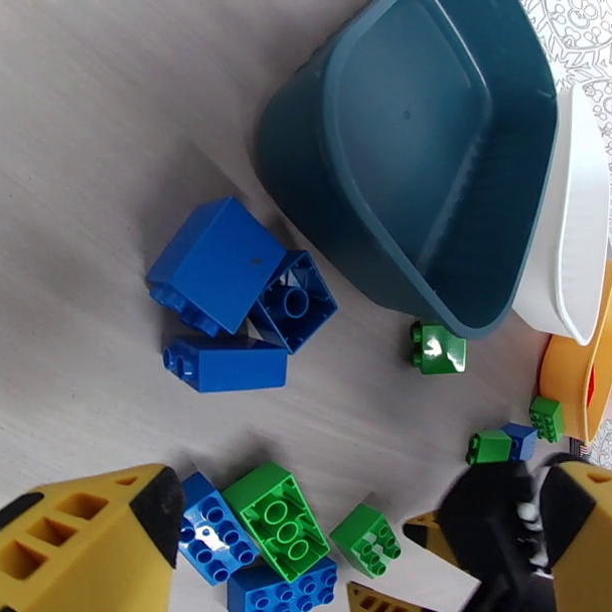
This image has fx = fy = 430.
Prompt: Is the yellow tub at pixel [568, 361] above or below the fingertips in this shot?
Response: Above.

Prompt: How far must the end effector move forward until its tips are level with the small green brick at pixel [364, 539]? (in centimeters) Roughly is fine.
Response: 8 cm.

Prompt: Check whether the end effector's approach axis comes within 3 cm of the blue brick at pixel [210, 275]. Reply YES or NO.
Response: NO.

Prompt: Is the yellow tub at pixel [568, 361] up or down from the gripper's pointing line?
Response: Down.

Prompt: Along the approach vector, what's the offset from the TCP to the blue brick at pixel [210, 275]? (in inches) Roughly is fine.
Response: 3 in.

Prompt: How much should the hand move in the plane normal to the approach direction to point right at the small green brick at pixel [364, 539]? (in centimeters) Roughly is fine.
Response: Right: 1 cm, down: 15 cm.

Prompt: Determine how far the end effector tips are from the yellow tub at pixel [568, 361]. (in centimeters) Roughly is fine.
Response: 40 cm.

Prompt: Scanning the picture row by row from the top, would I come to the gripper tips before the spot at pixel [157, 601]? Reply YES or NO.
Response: YES.

